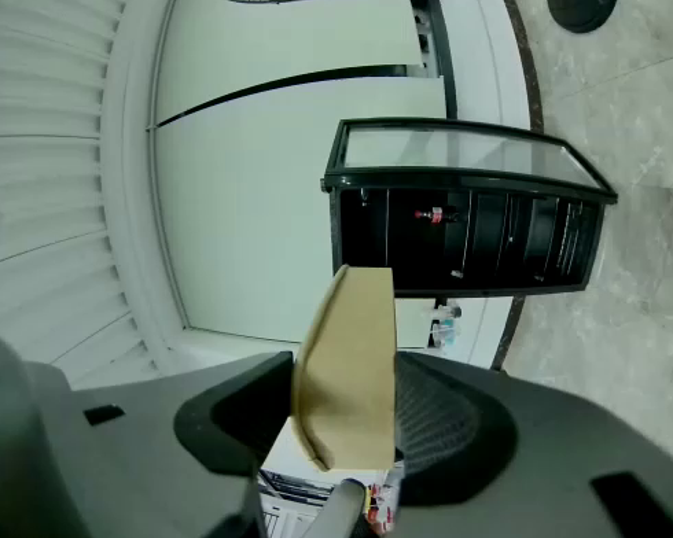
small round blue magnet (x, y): No small round blue magnet in this image.
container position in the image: (x=346, y=369)
